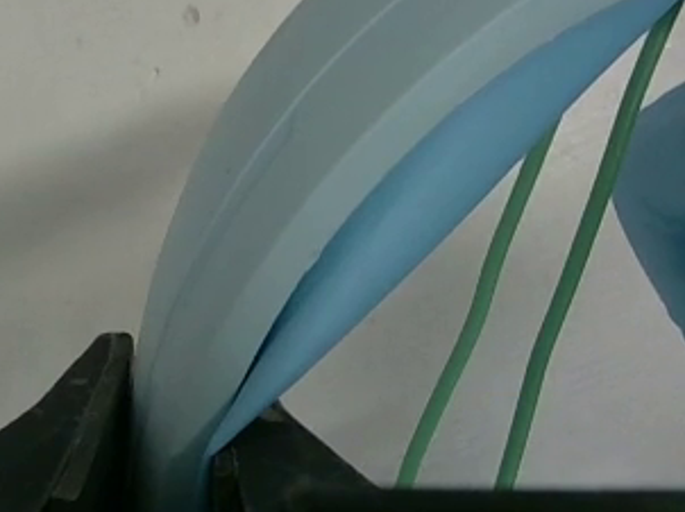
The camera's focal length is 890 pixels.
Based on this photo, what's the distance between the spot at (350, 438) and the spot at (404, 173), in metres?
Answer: 0.287
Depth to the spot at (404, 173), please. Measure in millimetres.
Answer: 104
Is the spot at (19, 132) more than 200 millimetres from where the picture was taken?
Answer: yes
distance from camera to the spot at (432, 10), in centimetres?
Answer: 10.4
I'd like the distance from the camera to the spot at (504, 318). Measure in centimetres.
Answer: 38.9
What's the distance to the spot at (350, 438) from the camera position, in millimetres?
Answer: 378
